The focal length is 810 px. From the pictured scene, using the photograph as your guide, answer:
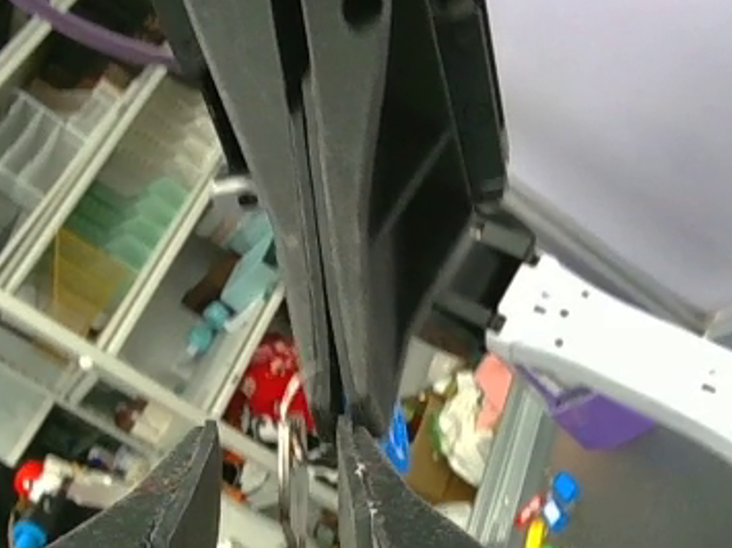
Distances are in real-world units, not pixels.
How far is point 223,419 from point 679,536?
1641 millimetres

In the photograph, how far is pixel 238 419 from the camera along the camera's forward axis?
2.183 metres

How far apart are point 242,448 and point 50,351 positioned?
2.144 ft

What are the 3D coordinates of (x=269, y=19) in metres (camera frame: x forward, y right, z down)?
(0.161, -0.019, -0.050)

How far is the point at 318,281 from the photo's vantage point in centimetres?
15.3

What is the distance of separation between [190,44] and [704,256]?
0.711 metres

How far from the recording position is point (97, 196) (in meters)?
2.291

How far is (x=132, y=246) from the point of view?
7.160 ft

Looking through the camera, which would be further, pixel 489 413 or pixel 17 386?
pixel 17 386

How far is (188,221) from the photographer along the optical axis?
2263mm

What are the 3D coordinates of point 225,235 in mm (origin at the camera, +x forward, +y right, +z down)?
(2462, -429, -114)

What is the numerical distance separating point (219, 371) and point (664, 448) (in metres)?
1.589

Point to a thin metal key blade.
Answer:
(293, 524)

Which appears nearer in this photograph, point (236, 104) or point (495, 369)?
point (236, 104)

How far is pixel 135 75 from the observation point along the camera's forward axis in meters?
2.414

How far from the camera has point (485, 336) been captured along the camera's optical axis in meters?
0.508

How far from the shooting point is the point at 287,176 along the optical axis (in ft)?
0.517

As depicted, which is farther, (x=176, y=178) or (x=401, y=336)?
(x=176, y=178)
